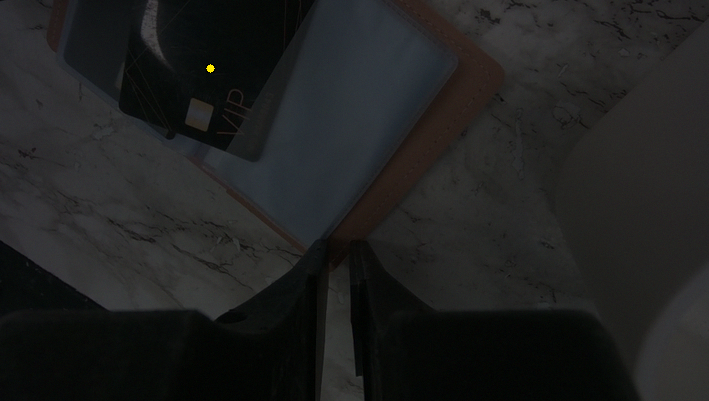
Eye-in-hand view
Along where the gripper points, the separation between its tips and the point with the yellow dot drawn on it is 39 millimeters.
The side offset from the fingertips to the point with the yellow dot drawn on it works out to 46 millimeters to the left.
